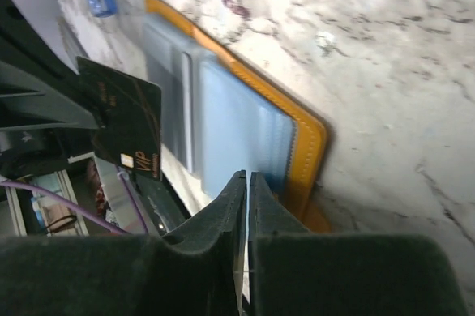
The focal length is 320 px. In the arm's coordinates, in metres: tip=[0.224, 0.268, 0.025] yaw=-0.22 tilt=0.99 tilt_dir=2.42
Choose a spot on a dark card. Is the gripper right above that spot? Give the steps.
Dark card: at (126, 99)
Spot straight below the gripper: (271, 170)
Offset right in the picture ≈ -0.090 m
Offset up in the picture ≈ 0.021 m
Picture right, in the arm's axes = (cos(yaw), sin(yaw)) = (cos(-0.22), sin(-0.22)) = (0.976, -0.218)
Picture up, in the arm's axes = (-sin(yaw), cos(yaw)) = (0.218, 0.976)
Move = offset right × picture right + offset up × picture up = -0.090 × (0.976, -0.218) + 0.021 × (0.218, 0.976) = (-0.083, 0.040) m
New position = tip + move = (0.224, 0.268) + (-0.083, 0.040) = (0.141, 0.308) m
Length of the move = √((-0.083)² + 0.040²) = 0.092 m
Lined up (within 0.02 m)? 0.092 ≥ 0.02, so no
